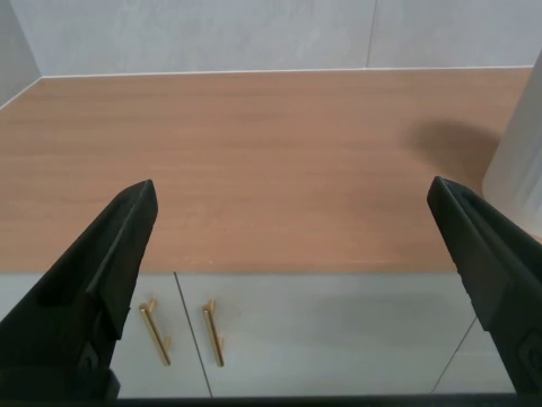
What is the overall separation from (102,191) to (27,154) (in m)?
0.199

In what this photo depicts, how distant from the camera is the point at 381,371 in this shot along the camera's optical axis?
0.625 m

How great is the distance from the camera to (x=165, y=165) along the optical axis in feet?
1.871

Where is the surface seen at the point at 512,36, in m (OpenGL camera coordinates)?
(0.537, 0.371, -0.814)

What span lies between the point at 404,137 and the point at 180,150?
0.376 m

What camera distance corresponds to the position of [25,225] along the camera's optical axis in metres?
0.470

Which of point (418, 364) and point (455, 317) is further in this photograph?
point (418, 364)

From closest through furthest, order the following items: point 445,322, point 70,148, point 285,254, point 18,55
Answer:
1. point 285,254
2. point 445,322
3. point 70,148
4. point 18,55

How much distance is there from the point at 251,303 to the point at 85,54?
73.2 centimetres

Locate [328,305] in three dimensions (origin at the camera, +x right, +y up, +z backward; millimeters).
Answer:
(75, -134, -479)

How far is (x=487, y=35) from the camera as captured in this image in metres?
0.814

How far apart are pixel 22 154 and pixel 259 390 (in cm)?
59.4

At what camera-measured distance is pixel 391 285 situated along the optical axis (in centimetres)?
44.7

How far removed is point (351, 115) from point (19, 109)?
0.674 m

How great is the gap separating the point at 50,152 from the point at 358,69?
67.8 centimetres

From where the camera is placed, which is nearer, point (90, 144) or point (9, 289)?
point (9, 289)

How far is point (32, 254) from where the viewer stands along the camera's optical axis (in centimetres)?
43.0

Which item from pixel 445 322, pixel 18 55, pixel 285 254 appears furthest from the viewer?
pixel 18 55

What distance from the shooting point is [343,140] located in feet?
2.027

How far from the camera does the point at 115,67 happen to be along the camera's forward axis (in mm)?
872

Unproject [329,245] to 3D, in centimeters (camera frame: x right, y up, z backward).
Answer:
(6.8, -4.9, -42.8)

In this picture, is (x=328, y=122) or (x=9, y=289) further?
(x=328, y=122)

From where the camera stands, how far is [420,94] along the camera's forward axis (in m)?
0.765
